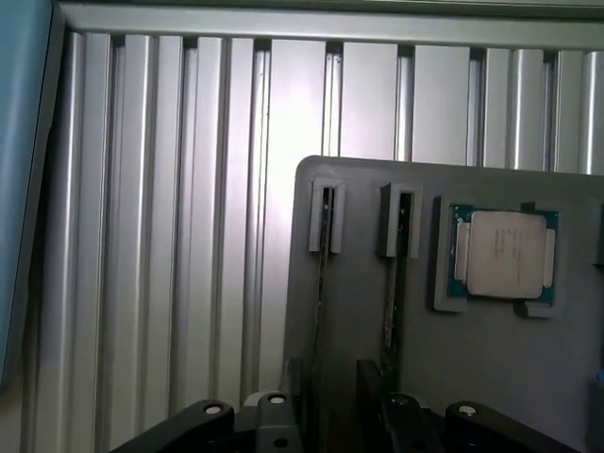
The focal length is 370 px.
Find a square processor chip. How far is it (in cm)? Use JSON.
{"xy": [504, 253], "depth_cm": 18.0}
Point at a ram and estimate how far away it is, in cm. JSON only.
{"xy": [325, 283], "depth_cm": 19.3}
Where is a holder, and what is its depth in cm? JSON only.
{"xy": [359, 311], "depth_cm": 19.3}
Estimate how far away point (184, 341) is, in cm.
20.6
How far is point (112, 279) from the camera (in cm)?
20.8
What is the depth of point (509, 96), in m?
0.20
